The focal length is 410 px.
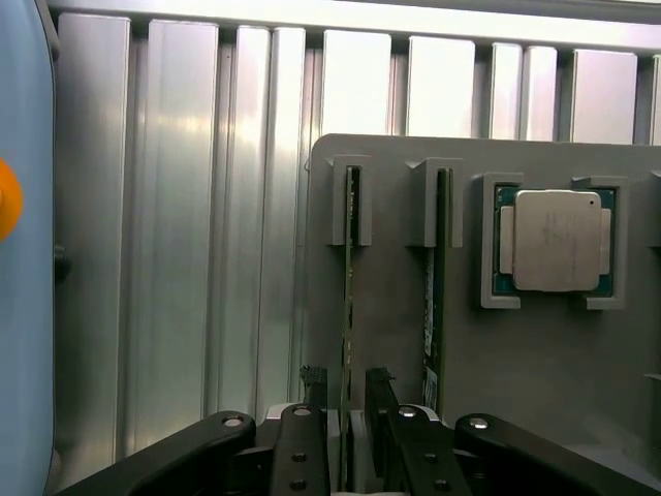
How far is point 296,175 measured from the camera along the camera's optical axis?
18.7 centimetres

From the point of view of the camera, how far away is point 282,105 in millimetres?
187

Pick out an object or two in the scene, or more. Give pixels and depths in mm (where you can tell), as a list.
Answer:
- ribbed metal bench (208, 258): 186 mm
- ram (352, 310)

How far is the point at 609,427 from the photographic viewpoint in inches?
7.46

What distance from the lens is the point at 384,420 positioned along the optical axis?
107 mm

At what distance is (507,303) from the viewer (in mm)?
173

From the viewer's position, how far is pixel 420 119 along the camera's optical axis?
0.618 ft

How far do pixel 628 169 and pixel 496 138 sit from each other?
0.206ft

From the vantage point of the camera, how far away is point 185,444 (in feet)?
0.28

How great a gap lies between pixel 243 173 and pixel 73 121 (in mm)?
79

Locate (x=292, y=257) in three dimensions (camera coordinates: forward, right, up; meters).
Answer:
(0.188, -0.017, -0.002)

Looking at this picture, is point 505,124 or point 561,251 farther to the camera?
point 505,124

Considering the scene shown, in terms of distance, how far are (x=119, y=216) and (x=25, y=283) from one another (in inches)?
1.89

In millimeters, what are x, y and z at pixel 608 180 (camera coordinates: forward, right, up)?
(175, 122, 32)

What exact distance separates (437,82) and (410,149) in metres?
0.04

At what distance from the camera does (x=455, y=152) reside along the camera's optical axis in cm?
18.3
